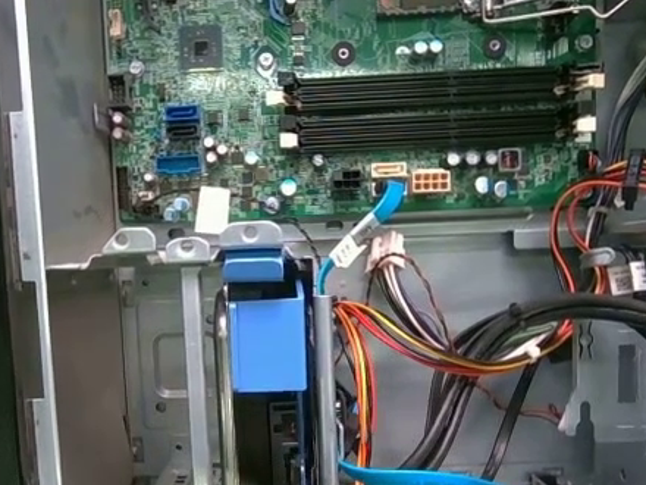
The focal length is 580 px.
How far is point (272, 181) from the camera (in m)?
0.298
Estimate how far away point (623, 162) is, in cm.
26.4
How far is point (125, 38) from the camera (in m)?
0.295
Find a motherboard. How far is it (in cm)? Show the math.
Pixel: (291, 81)
Opposite edges: (109, 85), (601, 85)
Apparent size = 601 - 109 = 492 px
Real size: about 23.7 cm
Distance from the camera = focal length * real size / apparent size = 580 * 23.7 / 492 = 27.9 cm
